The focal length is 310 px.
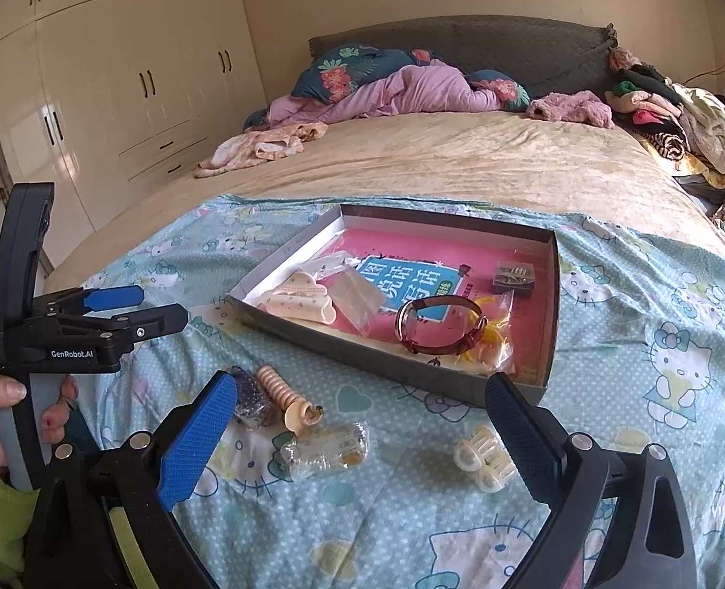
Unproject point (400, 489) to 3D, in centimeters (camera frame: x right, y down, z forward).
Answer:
(2.5, 13.1, 17.8)

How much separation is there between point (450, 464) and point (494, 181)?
1.709ft

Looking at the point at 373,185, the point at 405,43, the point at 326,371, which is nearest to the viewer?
the point at 326,371

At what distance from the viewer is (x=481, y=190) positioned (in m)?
0.504

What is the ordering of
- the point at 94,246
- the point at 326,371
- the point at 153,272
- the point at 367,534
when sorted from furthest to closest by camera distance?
the point at 94,246 → the point at 153,272 → the point at 326,371 → the point at 367,534

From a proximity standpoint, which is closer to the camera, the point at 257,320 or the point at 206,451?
the point at 206,451

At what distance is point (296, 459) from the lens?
0.639ft

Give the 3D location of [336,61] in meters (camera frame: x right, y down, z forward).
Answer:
(-0.121, -1.111, 1.185)

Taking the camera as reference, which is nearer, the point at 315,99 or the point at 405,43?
the point at 315,99

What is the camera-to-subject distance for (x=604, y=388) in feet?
0.615

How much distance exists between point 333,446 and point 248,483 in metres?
0.076

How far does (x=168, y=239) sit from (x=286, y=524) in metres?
0.603

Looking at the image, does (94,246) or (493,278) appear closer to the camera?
(493,278)

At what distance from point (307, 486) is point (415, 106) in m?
1.521

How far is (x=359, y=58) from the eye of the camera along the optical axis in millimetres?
1215

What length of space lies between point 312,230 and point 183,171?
227.1 centimetres

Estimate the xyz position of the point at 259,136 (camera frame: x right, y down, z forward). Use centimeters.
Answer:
(-40.1, -61.3, 105.9)

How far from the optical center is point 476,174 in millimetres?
573

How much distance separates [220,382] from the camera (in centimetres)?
9.9

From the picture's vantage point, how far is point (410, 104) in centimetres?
127.7

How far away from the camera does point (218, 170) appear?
1.001 meters

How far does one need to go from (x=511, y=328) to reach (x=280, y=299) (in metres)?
0.221

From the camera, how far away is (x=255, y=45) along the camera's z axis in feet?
6.990
